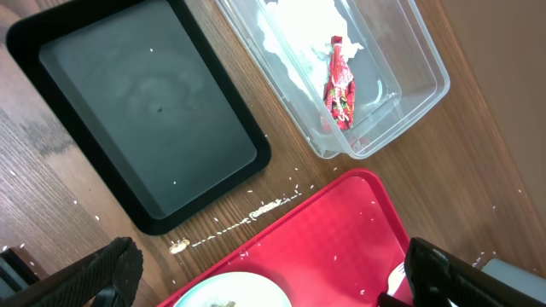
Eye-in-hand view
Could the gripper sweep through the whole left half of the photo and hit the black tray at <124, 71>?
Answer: Yes
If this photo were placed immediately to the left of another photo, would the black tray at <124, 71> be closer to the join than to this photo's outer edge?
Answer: No
